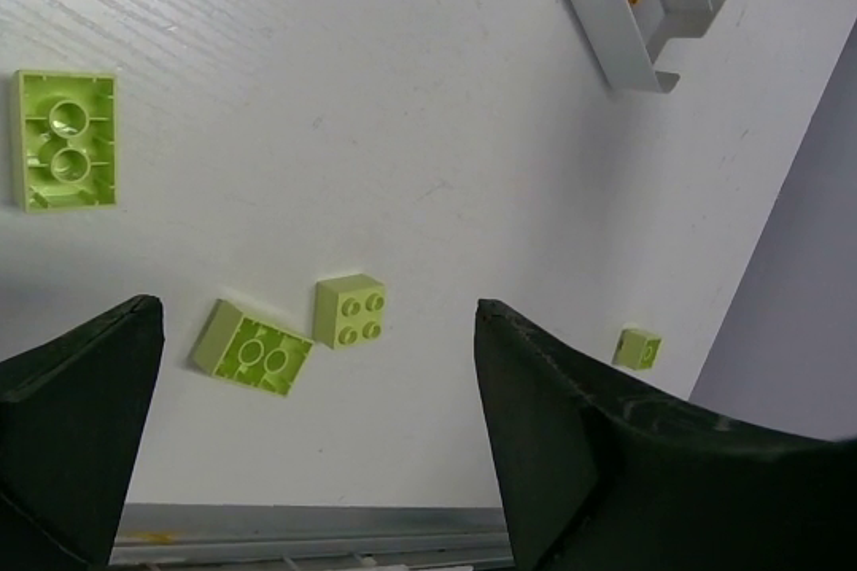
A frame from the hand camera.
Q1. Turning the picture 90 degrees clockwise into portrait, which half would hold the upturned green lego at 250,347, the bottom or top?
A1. top

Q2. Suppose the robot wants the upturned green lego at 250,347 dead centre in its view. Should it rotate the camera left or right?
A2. left

